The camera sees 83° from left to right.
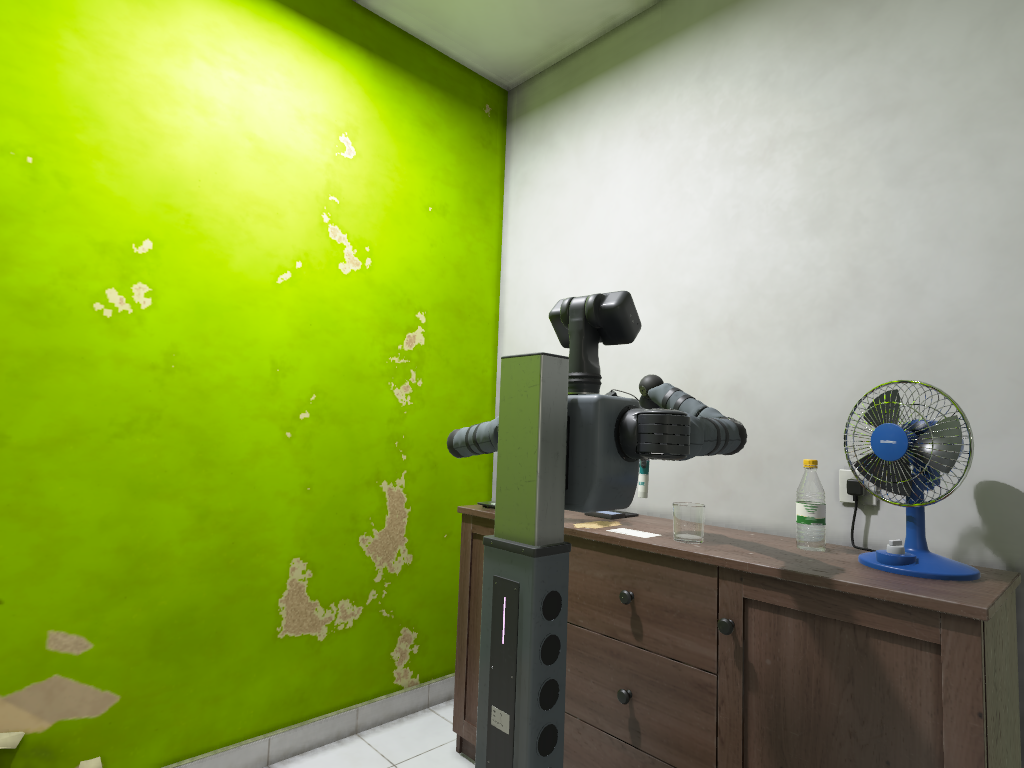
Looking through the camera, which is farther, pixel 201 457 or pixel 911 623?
pixel 201 457

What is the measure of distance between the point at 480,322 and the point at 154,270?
1.210m

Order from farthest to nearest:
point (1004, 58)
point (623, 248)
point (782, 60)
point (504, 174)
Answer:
point (504, 174)
point (623, 248)
point (782, 60)
point (1004, 58)

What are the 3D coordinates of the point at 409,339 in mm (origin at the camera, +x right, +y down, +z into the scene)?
(-394, -171, 2220)

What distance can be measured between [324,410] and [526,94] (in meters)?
1.631

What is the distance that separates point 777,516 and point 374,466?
133.4cm

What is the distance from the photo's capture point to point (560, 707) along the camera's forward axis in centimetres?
101.3

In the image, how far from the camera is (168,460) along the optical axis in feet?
5.410

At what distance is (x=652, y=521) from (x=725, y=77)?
1421 millimetres

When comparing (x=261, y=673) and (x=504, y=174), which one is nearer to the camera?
(x=261, y=673)

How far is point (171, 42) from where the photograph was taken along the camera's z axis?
1.691 metres

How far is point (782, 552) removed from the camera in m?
1.349

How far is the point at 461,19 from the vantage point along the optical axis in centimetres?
218.0

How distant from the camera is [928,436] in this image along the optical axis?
1.185 meters

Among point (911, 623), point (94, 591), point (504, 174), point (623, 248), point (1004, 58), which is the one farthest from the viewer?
point (504, 174)

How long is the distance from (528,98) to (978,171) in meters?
1.726

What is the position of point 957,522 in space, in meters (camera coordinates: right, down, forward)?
(1.018, 0.317, 1.321)

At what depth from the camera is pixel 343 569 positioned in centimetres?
200.2

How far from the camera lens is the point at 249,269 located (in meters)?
1.821

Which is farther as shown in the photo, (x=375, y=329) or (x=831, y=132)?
(x=375, y=329)

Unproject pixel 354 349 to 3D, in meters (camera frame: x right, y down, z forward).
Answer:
(-0.562, -0.123, 2.060)

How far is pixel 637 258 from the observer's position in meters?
2.030

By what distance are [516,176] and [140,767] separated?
2.414 metres
